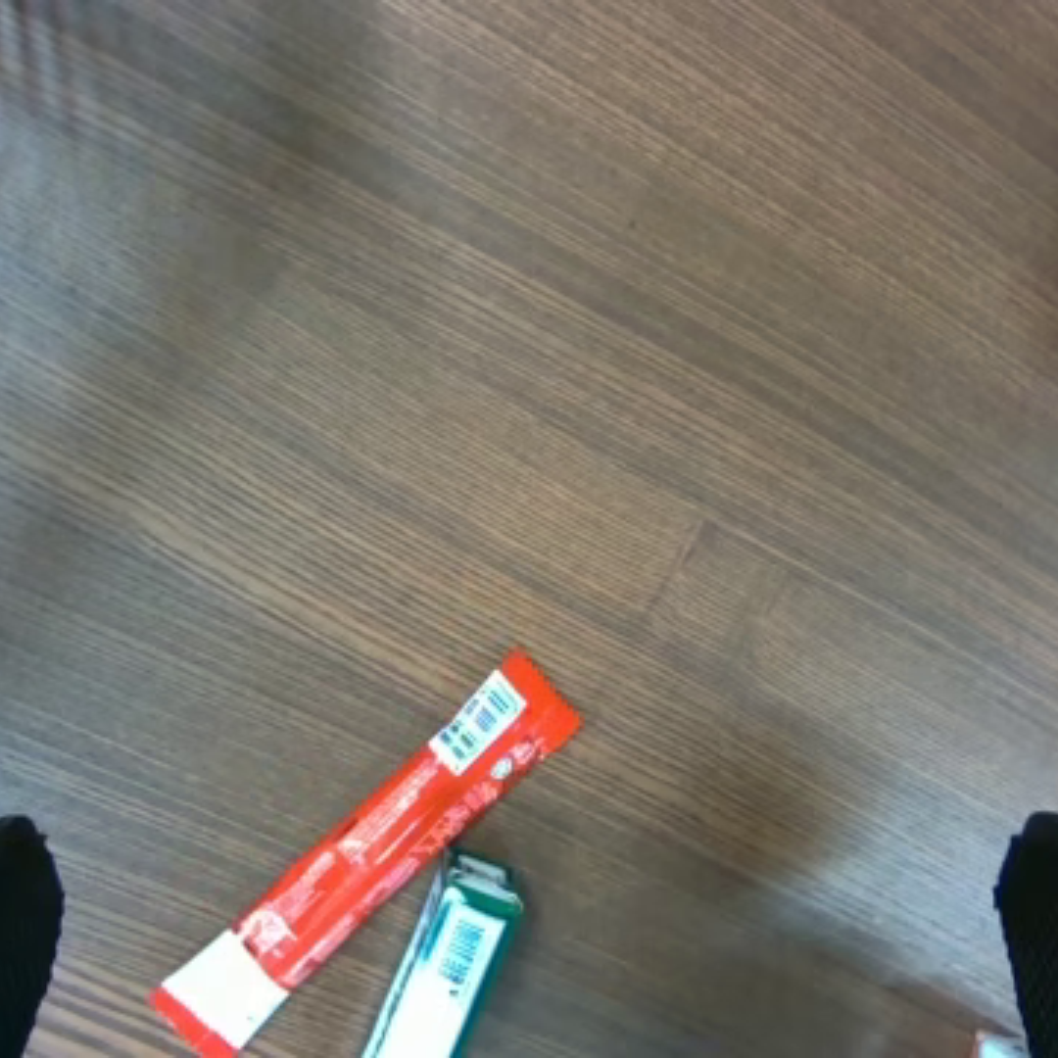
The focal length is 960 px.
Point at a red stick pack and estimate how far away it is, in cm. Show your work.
Location: (221, 994)
Edges: (338, 828), (395, 888)
Size in pixels = √((395 − 338)² + (888 − 828)²) = 83 px
Actual size ≈ 2.6 cm
Distance from the camera = focal length × actual size ÷ size in pixels = 960 × 2.6 ÷ 83 = 30.1 cm
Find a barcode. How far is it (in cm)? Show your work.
Location: (495, 703)
Edges: (443, 756), (512, 688)
Size in pixels = √((512 − 443)² + (756 − 688)²) = 97 px
Actual size ≈ 3.1 cm
Distance from the camera = focal length × actual size ÷ size in pixels = 960 × 3.1 ÷ 97 = 30.7 cm
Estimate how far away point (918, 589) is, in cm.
35.1
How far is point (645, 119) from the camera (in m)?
0.327
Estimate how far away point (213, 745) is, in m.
0.299
